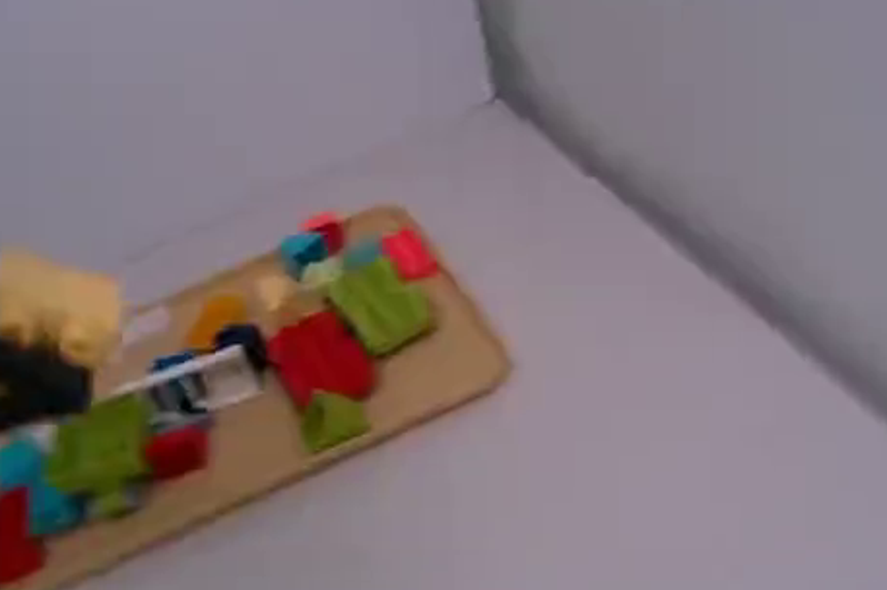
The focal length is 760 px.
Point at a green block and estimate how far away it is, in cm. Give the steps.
Pixel: (387, 309)
Endpoints: (352, 326), (410, 284)
Apparent size = √((410 - 352)² + (326 - 284)²) = 72 px
True size ≈ 5.5 cm
Distance = focal length × true size / apparent size = 760 × 5.5 / 72 = 58.1 cm
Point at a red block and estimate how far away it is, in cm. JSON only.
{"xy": [10, 552], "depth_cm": 49.7}
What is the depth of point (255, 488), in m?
0.500
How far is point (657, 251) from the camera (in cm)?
56.6
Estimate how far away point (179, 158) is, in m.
0.750
